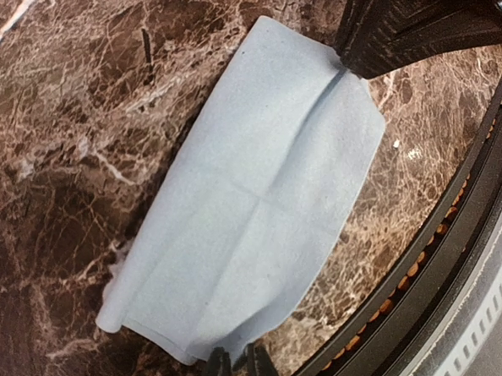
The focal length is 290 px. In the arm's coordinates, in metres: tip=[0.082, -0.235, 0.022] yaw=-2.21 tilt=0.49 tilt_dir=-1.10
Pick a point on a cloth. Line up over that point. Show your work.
Cloth: pixel (246, 217)
Spot straight below the gripper: (231, 341)
Gap right in the image ~ 0.006 m
Gap up in the image ~ 0.049 m
Image right, in the arm's axes = (cos(yaw), sin(yaw)) = (cos(-2.21), sin(-2.21)) = (-0.597, -0.803)
Image up, in the arm's axes = (-sin(yaw), cos(yaw)) = (0.803, -0.597)
Move = gap right * image right + gap up * image up = 0.006 * (-0.597, -0.803) + 0.049 * (0.803, -0.597) = (0.036, -0.034) m
Goal = tip + move = (0.082, -0.235) + (0.036, -0.034) = (0.118, -0.269) m
Length of the move = sqrt(0.036**2 + (-0.034)**2) = 0.050 m
Lined up before the move (within 0.02 m)? 0.050 >= 0.02, so no
